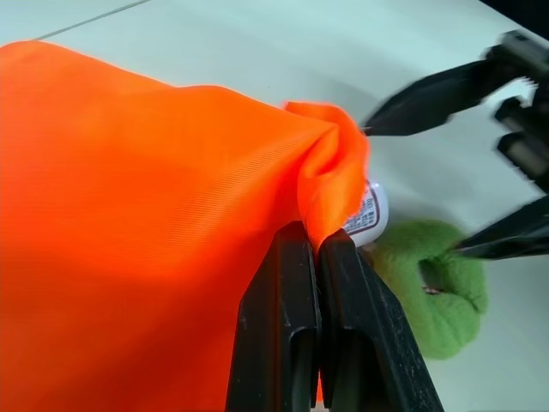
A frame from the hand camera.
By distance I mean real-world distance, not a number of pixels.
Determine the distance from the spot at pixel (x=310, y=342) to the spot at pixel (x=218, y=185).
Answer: approximately 0.055 meters
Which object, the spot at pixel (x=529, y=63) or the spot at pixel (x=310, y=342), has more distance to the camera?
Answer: the spot at pixel (x=529, y=63)
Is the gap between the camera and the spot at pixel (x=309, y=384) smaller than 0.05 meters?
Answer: no
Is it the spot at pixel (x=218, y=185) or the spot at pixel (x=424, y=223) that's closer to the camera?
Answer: the spot at pixel (x=218, y=185)
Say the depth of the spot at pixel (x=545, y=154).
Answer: approximately 0.158 meters
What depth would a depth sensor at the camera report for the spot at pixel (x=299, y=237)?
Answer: approximately 0.079 meters
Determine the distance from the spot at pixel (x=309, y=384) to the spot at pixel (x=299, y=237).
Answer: approximately 0.031 meters
